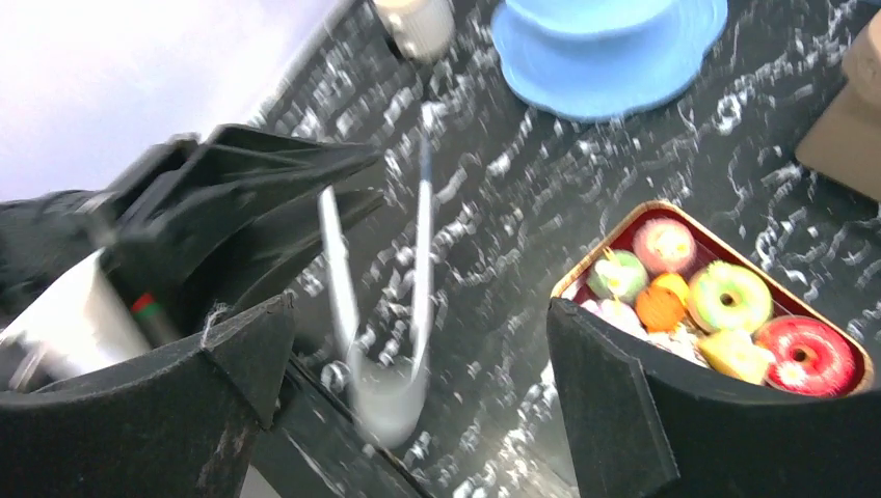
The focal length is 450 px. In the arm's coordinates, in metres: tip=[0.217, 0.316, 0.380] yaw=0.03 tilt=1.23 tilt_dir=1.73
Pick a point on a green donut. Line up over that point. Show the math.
Green donut: pixel (729, 295)
Spot straight below the gripper: (547, 376)
Offset right in the image ~ 0.181 m
Offset up in the image ~ 0.068 m
Image right, in the arm's axes = (cos(yaw), sin(yaw)) = (cos(0.03), sin(0.03)) = (1.000, 0.030)
Image up, in the arm's axes = (-sin(yaw), cos(yaw)) = (-0.030, 1.000)
Move = offset right * image right + offset up * image up = 0.181 * (1.000, 0.030) + 0.068 * (-0.030, 1.000) = (0.179, 0.073) m
Goal = tip + move = (0.217, 0.316) + (0.179, 0.073) = (0.396, 0.389) m
Length of the move = sqrt(0.179**2 + 0.073**2) = 0.193 m
Lined up already (within 0.02 m)? 0.193 >= 0.02, so no
